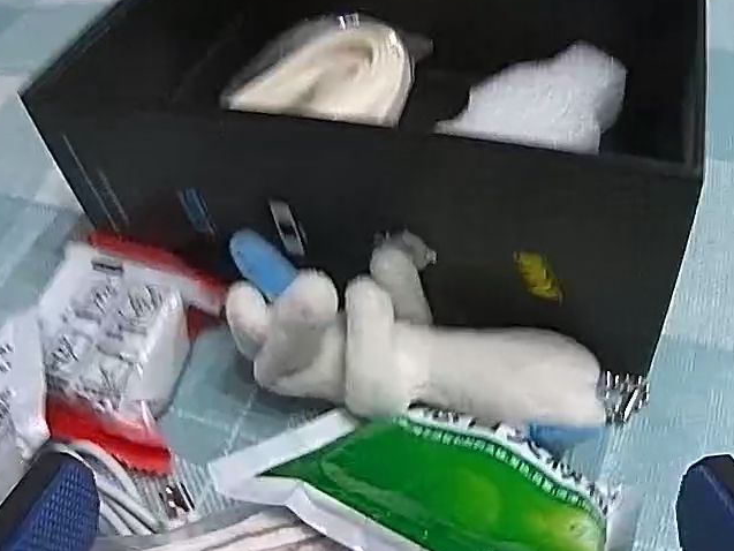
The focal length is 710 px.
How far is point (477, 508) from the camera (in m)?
0.12
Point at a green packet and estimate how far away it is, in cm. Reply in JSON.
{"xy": [460, 505], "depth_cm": 12.5}
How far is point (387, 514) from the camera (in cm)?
11.9
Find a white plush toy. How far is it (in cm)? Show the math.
Position in the image: (370, 354)
Edge pixels: (227, 320), (574, 341)
Span in pixels = sqrt((574 - 227)**2 + (341 - 320)**2) = 348 px
True span ~ 8.3 cm
Depth = focal length * true span / span in pixels = 710 * 8.3 / 348 = 16.9 cm
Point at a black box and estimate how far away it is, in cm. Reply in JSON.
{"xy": [575, 244], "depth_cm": 14.6}
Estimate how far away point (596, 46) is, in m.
0.23
